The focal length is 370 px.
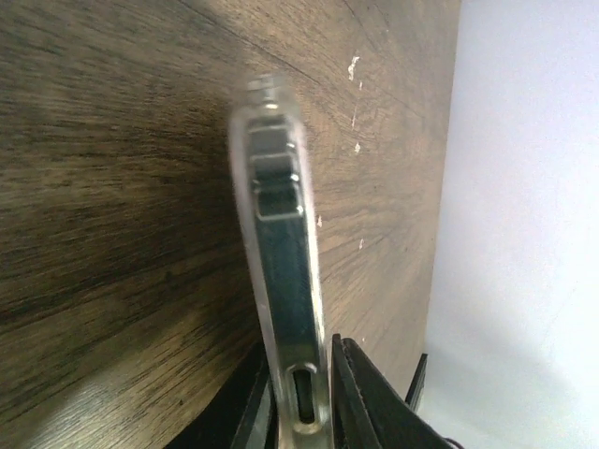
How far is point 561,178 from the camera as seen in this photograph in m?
0.61

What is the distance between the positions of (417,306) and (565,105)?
1.365ft

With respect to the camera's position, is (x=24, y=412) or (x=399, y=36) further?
(x=399, y=36)

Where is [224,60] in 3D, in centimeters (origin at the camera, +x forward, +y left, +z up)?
(10.6, 2.3, 4.9)

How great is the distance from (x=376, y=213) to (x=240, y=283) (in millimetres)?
172

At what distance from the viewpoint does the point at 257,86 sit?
0.12 m

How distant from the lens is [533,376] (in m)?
0.68

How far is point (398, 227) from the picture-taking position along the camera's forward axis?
0.36 metres

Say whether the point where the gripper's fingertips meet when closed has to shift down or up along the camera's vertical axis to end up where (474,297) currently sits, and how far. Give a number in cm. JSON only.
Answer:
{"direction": "down", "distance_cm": 10.1}

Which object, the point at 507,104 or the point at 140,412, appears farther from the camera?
the point at 507,104

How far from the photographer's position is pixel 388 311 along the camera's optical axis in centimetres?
36.6

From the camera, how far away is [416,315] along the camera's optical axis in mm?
552

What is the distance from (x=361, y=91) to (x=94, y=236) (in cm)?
18.0

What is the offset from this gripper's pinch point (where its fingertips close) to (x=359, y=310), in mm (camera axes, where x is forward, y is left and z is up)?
(173, -41, -26)

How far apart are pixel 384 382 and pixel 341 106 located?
0.503 ft

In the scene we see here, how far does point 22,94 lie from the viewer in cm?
6.2

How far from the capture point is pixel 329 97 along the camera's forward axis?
177mm

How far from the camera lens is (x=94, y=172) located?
0.07 m

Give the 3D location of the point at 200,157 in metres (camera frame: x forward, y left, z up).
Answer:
(0.103, 0.029, 0.020)

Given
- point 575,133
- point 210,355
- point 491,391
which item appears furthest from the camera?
point 491,391

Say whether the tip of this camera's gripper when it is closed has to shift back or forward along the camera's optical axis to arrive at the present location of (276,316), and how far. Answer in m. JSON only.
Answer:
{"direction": "back", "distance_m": 0.027}

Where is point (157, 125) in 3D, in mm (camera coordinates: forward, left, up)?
(88, 35, 25)

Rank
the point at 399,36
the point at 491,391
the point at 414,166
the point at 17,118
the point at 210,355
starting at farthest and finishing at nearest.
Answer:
1. the point at 491,391
2. the point at 414,166
3. the point at 399,36
4. the point at 210,355
5. the point at 17,118

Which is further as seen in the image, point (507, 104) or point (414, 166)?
point (507, 104)

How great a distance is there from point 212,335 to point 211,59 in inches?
3.26

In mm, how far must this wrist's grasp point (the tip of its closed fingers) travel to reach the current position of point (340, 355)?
17

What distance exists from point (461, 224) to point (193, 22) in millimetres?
685
